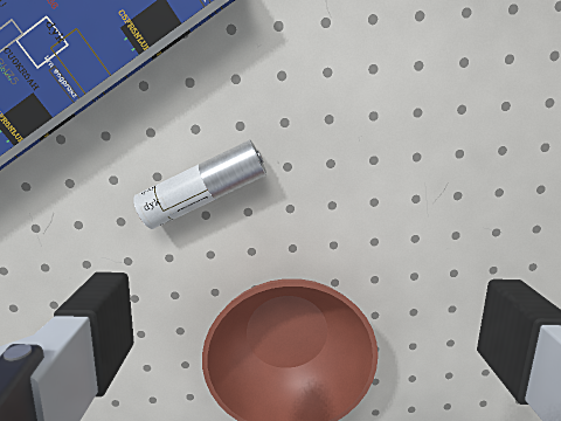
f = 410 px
The estimated depth of the battery at pixel (200, 185) from the camera is 21.0 cm.
In the real scene, the battery at pixel (200, 185) and the bowl at pixel (290, 353) are separated by 12.4 cm, point to point.
Going straight from the spot at pixel (436, 97) to the spot at pixel (243, 87) covers 10.6 cm.
The scene depth at the bowl at pixel (290, 353) is 25.8 cm.
